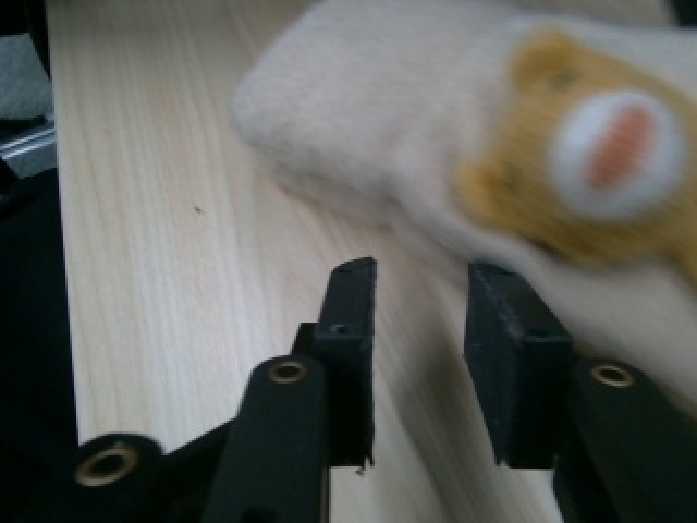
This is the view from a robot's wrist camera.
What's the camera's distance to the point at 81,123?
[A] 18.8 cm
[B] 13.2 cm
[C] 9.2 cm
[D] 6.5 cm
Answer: A
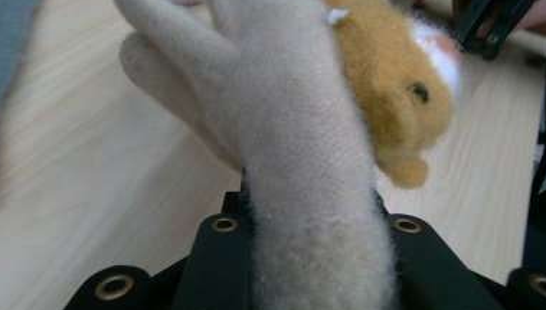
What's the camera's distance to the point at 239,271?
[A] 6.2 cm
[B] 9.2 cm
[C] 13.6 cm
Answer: A
